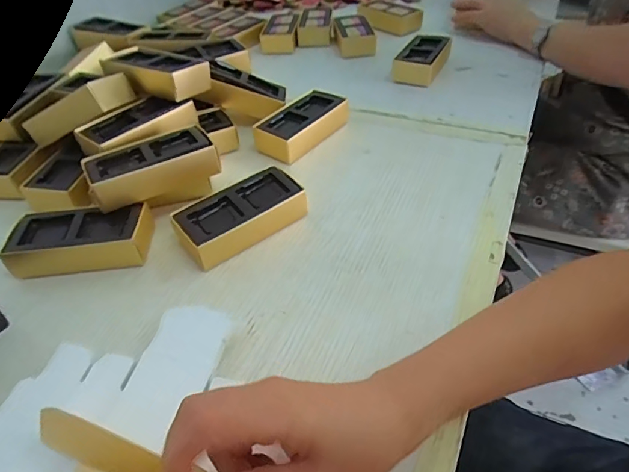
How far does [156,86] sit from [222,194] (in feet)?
0.536

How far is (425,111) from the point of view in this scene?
0.617 m

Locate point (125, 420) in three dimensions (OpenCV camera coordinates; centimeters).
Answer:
(-12.0, 11.7, 27.8)

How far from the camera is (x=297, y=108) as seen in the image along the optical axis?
53.7cm

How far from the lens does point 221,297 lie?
0.361m

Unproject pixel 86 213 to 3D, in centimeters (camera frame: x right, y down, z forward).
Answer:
(-20.9, -2.1, 40.3)

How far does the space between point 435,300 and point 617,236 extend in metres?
0.629

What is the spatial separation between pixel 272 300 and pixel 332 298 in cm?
4.9

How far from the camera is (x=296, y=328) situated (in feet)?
1.097

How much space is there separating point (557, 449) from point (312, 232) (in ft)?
1.058

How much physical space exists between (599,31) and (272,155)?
459 millimetres

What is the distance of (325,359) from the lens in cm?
31.3

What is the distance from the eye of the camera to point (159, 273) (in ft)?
1.267

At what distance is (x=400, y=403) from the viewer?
0.231 m

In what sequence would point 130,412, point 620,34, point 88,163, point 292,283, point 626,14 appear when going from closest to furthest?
point 130,412 < point 292,283 < point 88,163 < point 620,34 < point 626,14

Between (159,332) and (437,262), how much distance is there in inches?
8.94

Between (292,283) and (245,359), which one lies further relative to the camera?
(292,283)

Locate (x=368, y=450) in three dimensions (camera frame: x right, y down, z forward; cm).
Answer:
(2.6, 10.2, 20.8)

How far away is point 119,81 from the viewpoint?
0.463m

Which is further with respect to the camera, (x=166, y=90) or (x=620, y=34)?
(x=620, y=34)

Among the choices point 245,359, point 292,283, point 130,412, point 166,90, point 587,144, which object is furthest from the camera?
point 587,144

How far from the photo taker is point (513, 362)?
0.259 metres

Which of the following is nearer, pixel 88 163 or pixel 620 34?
pixel 88 163
